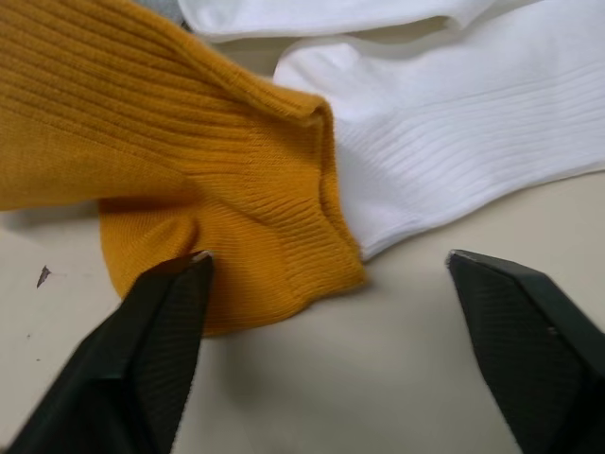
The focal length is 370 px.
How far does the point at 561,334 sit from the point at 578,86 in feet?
0.35

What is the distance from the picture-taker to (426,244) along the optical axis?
108 millimetres

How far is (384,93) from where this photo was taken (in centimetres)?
13.2

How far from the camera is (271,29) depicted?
14.8 centimetres

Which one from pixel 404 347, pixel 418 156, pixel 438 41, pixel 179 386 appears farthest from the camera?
pixel 438 41

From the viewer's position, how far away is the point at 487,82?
132 mm

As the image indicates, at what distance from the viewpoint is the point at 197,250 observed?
4.24 inches

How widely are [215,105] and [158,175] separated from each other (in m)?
0.03

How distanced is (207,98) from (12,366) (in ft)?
0.30

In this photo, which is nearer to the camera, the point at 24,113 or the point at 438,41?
the point at 24,113

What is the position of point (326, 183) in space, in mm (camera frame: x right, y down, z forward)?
(6, -11, 100)

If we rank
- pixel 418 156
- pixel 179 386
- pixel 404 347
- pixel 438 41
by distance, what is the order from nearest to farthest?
pixel 179 386
pixel 404 347
pixel 418 156
pixel 438 41

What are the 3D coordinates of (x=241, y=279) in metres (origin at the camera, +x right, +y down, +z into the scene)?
(-0.017, 0.015, 0.102)

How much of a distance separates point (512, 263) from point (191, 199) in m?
0.09

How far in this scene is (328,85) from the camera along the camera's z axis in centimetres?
13.6

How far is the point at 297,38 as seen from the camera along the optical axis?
5.94 inches

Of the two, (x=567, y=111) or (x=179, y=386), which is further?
(x=567, y=111)

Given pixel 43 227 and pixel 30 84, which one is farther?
pixel 43 227

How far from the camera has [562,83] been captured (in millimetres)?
129

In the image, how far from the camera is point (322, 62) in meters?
0.14

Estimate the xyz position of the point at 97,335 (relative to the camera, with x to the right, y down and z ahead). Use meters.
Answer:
(-0.035, 0.019, 0.062)

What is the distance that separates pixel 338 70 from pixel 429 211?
0.07 m
